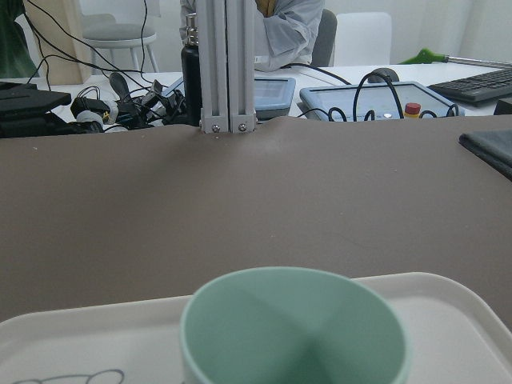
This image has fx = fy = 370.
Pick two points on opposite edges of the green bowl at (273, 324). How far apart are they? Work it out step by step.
Physical span ≈ 7.8 cm
Opposite edges: (181, 325), (401, 325)
Span in pixels = 401 - 181 = 220 px
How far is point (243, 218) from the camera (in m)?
0.323
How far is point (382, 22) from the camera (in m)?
2.046
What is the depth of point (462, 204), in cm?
34.1
